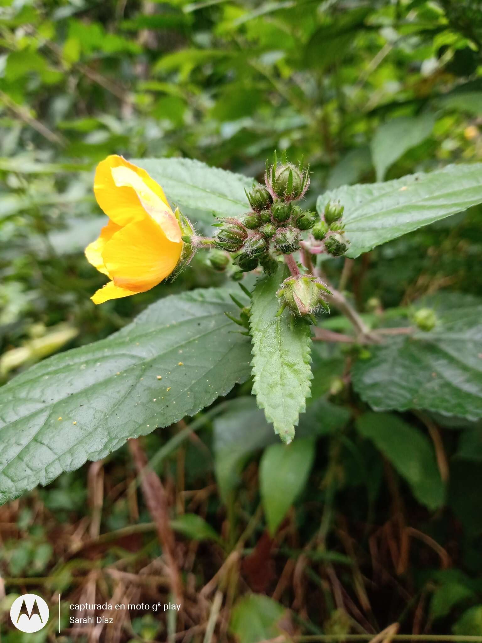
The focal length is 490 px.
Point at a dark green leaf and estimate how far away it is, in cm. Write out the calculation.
Position in the image: (405, 454)
Edges: (371, 413), (443, 503)
Apparent size = √((443 − 371)² + (503 − 413)²) = 115 px
Real size ≈ 5.0 cm
Distance = focal length × real size / apparent size = 490 × 5.0 / 115 = 21.3 cm
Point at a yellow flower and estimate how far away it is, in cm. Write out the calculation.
Position in the image: (133, 230)
Edges: (126, 161), (137, 292)
Apparent size = √((137 − 126)² + (292 − 161)²) = 131 px
Real size ≈ 3.6 cm
Distance = focal length × real size / apparent size = 490 × 3.6 / 131 = 13.5 cm
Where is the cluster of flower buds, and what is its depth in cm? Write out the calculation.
Position in the image: (269, 219)
Edges: (238, 267), (302, 168)
Apparent size = √((302 − 238)² + (267 − 168)²) = 118 px
Real size ≈ 3.4 cm
Distance = focal length × real size / apparent size = 490 × 3.4 / 118 = 14.1 cm
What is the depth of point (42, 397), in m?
0.141
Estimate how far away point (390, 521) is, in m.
0.247
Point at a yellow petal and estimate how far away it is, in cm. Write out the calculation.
Position in the image: (132, 195)
Edges: (97, 168), (180, 233)
Apparent size = √((180 − 97)² + (233 − 168)²) = 105 px
Real size ≈ 2.9 cm
Distance = focal length × real size / apparent size = 490 × 2.9 / 105 = 13.5 cm
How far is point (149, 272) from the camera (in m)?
0.134
